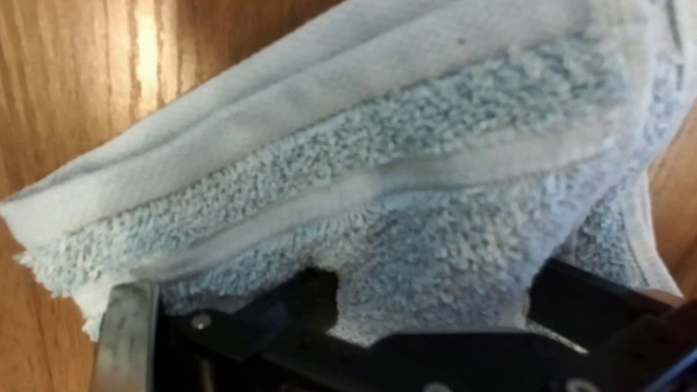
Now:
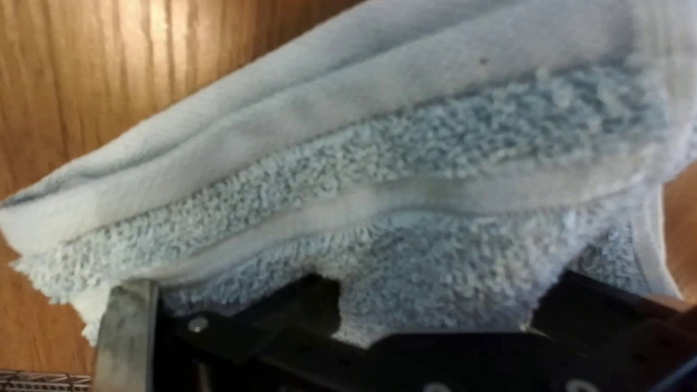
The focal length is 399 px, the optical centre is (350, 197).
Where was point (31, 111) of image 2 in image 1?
out of view
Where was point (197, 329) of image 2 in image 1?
on the gripper
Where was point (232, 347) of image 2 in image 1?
on the gripper
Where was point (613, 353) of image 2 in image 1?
on the gripper
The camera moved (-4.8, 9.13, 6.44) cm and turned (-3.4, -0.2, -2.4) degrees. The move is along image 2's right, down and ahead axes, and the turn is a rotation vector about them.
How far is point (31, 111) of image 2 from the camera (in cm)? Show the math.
Match in image 1: out of view, so can't triangulate
Depth ≈ 9.9 cm
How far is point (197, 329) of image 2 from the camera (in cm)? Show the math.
Match in image 1: it moves with the camera, so can't triangulate
Depth ≈ 9.0 cm
